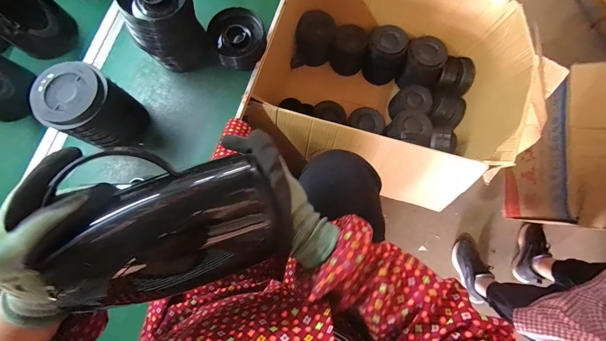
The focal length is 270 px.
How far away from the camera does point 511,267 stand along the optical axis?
1.22 meters

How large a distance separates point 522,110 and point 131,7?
838 millimetres

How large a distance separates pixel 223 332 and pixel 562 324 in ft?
2.90

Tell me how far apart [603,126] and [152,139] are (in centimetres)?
147.9

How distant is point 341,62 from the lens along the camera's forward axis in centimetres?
102.5

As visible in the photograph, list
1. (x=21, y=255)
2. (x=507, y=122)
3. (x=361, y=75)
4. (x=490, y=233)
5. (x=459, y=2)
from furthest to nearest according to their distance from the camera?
(x=490, y=233) > (x=361, y=75) > (x=459, y=2) > (x=507, y=122) > (x=21, y=255)

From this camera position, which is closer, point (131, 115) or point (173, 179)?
point (173, 179)

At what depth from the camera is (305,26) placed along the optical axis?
3.026 feet

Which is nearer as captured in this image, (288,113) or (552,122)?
(288,113)

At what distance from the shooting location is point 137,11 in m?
0.49

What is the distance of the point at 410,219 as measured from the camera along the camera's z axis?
129.8 cm

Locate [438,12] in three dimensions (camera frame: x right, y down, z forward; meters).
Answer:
(0.416, -0.485, 0.834)

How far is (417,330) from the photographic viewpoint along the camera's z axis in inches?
10.82

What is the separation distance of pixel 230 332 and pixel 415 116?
2.595 feet

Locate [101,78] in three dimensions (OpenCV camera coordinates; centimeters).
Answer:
(-33.4, -15.3, 45.3)

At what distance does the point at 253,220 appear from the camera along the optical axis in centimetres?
28.5

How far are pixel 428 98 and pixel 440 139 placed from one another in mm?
228

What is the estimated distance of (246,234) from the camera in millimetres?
288

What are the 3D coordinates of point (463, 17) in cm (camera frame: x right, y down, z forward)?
(47.4, -45.3, 80.6)

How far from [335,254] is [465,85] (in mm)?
876

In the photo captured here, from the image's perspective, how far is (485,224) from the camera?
131.5cm

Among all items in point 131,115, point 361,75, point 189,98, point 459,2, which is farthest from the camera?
point 361,75

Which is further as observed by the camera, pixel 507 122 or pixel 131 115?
pixel 507 122
